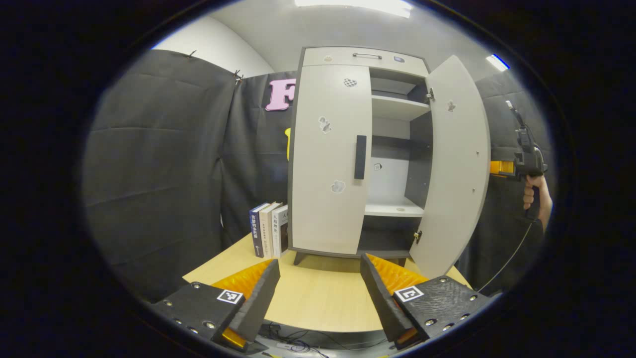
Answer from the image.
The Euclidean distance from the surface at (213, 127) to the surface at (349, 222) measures 129 centimeters.
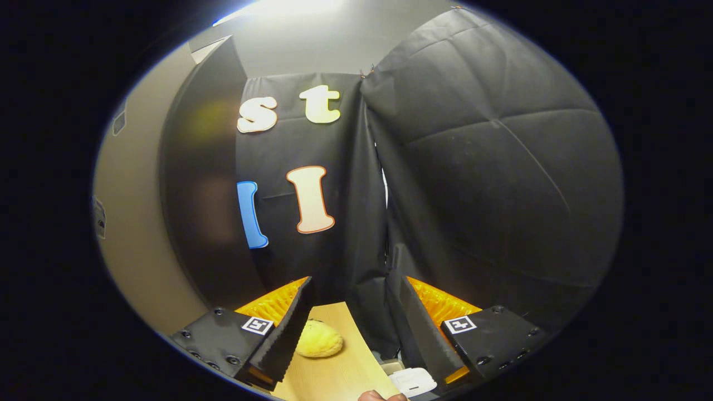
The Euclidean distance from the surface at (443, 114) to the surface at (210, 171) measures 60 centimeters.
